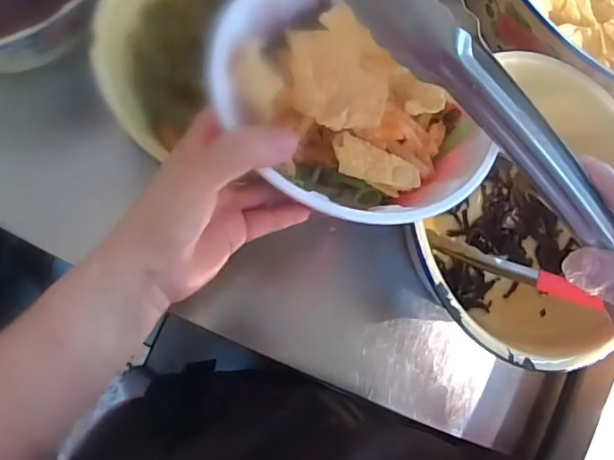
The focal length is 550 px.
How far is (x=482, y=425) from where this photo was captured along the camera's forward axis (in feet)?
1.554

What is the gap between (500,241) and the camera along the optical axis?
0.485 metres

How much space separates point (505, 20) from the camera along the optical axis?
458 millimetres

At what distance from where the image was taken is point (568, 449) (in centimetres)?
43.0

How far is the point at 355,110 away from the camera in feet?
0.912

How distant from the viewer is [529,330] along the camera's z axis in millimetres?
465

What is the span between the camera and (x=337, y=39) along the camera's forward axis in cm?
26.8

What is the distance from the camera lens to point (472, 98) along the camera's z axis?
245 mm

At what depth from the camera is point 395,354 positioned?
0.469 m
